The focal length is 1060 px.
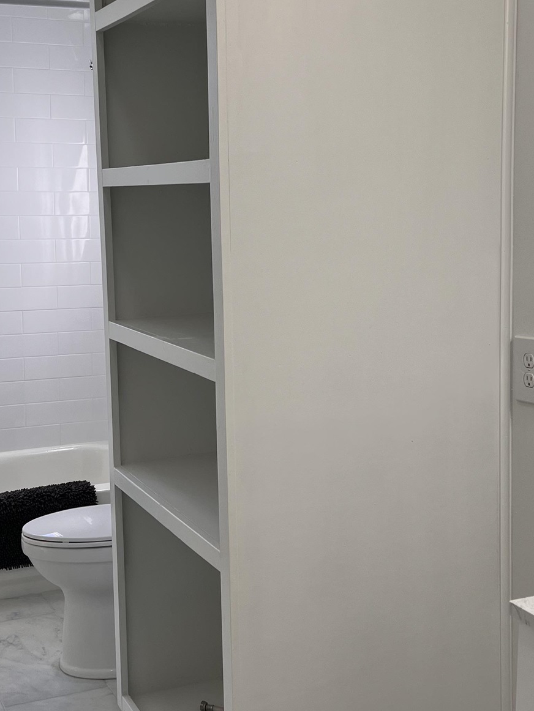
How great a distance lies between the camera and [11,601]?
12.3 feet

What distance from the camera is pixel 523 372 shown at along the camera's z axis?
81.2 inches

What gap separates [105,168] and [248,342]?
2.78ft

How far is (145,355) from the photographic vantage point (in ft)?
8.63

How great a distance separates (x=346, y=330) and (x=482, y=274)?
0.31 m

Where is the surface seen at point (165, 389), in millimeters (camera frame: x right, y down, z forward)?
(-258, 85, 2677)

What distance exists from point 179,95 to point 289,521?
1204mm

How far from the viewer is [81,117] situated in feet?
14.4

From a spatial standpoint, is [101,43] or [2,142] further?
[2,142]

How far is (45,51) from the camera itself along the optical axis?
14.1ft

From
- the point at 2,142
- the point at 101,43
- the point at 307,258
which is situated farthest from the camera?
the point at 2,142

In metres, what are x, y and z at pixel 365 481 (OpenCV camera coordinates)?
(0.18, 0.23, 2.00)

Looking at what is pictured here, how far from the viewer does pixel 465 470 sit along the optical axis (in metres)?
2.09

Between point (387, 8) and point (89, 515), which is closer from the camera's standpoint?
point (387, 8)

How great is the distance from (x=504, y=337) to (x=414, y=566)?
0.47 metres

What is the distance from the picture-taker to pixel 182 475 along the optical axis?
252cm

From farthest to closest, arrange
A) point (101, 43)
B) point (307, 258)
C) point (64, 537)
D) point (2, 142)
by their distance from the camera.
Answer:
point (2, 142) → point (64, 537) → point (101, 43) → point (307, 258)

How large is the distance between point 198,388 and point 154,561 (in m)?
0.45

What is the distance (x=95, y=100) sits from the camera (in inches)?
98.1

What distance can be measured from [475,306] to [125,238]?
0.94 m

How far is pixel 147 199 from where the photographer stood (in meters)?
2.63

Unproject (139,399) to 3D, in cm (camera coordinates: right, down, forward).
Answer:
(-32, 11, 263)

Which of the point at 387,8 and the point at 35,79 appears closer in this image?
the point at 387,8
